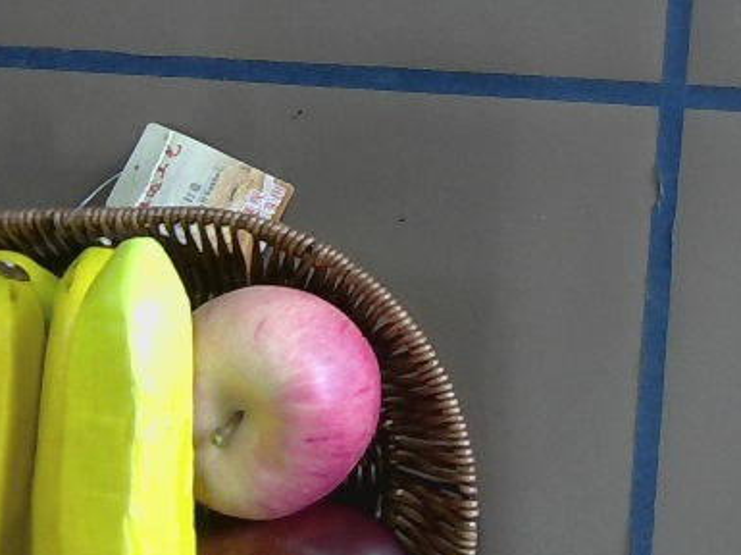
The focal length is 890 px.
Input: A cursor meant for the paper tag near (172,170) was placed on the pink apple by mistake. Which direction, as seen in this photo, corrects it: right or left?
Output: left
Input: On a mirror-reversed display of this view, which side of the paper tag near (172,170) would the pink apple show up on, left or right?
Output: left
